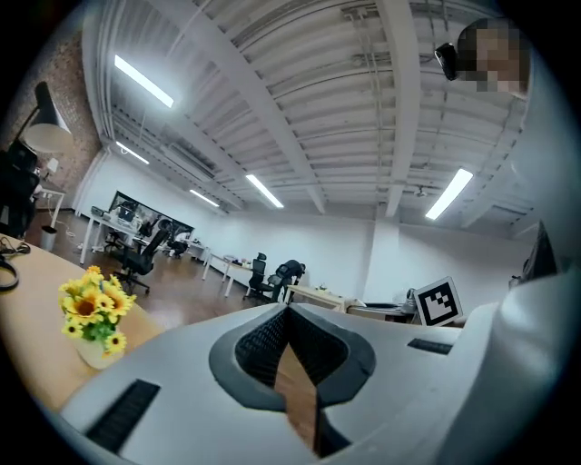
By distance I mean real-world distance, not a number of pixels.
straight-line distance pixel (314,141) to pixel (356,242) = 235 cm.
distance camera to pixel (245,227) = 485 cm.
pixel (308,154) depth (from camera) = 225 cm.
pixel (258,140) z distance from camera = 220 cm.
greater camera distance (pixel (174,291), pixel (356,242)) = Pixel (356,242).
pixel (204,140) depth = 223 cm.
pixel (314,141) z-depth = 194 cm.
